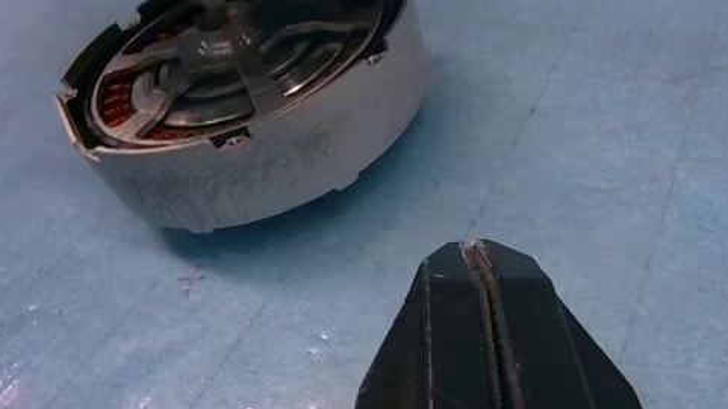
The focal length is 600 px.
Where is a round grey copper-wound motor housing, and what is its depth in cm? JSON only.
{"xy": [291, 134], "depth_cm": 12.6}
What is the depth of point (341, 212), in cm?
15.2
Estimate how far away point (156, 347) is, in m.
0.135
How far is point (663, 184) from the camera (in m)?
0.134
